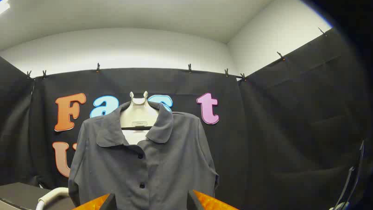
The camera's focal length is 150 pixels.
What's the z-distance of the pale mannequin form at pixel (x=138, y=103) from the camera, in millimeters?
465 millimeters.
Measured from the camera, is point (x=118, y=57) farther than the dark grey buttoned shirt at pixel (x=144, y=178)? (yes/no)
Yes.
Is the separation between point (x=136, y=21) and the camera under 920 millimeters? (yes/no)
No.
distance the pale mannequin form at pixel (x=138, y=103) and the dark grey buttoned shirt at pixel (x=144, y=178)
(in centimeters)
26.4 centimeters.
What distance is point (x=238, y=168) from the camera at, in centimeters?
97.6 centimeters.
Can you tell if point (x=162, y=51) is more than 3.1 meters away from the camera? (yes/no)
No.
